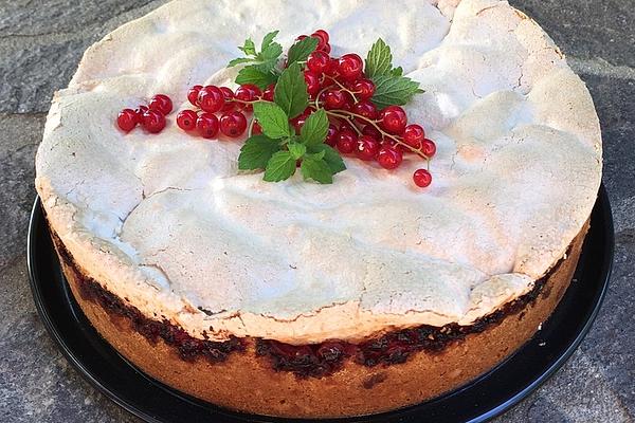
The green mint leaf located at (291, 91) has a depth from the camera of 61.1 cm.
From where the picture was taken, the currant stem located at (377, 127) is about 62.6 cm away.
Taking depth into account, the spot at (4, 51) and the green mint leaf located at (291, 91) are 29.4 cm apart.
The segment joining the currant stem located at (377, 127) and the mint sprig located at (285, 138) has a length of 4.6 cm.
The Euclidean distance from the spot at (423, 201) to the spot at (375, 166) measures 3.5 cm.
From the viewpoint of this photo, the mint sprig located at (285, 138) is 61.0 cm away.
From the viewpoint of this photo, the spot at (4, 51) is 83.5 cm away.
